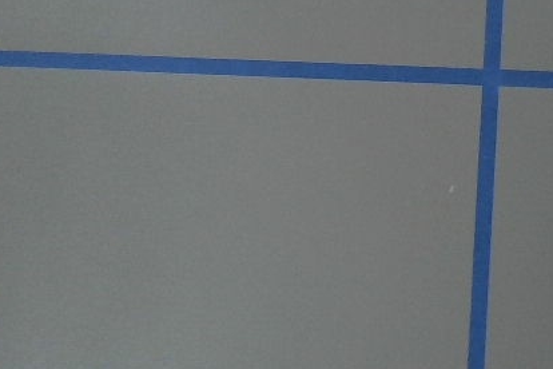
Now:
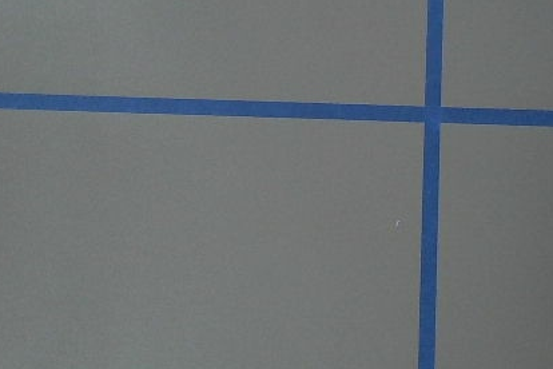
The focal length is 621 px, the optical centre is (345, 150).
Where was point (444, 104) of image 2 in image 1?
[503, 67]
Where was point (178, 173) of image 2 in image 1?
[230, 134]
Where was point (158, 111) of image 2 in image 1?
[210, 71]
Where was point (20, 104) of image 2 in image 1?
[74, 63]
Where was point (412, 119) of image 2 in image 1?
[470, 82]
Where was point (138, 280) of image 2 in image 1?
[190, 240]
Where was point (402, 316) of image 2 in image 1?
[456, 283]
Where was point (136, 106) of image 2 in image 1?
[189, 66]
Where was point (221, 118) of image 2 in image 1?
[273, 79]
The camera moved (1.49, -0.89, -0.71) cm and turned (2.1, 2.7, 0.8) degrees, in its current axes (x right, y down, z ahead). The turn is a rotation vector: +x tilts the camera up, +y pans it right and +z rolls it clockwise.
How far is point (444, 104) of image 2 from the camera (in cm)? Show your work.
In image 1: (503, 67)
Lens distortion: small
Corrected for the turn = (503, 67) rotated by (-2.1, -2.7, -0.8) degrees = (471, 89)
Disparity in x = 471 - 444 = 27 px
Pixels from centre = 471 - 345 = 126 px
Depth = (focal length · move right - pixels from centre · move ahead) / disparity = (621 · 1.49 - 126 · (-0.71)) / 27 = (925.29 - (-89.46)) / 27 = 1014.75 / 27 = 37.6 cm
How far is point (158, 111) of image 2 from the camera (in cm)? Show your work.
In image 1: (210, 71)
Lens distortion: small
Corrected for the turn = (210, 71) rotated by (-2.1, -2.7, -0.8) degrees = (179, 95)
Disparity in x = 179 - 158 = 21 px
Pixels from centre = 179 - 345 = -166 px
Depth = (focal length · move right - pixels from centre · move ahead) / disparity = (621 · 1.49 - (-166) · (-0.71)) / 21 = (925.29 - 117.86) / 21 = 807.43 / 21 = 38.4 cm
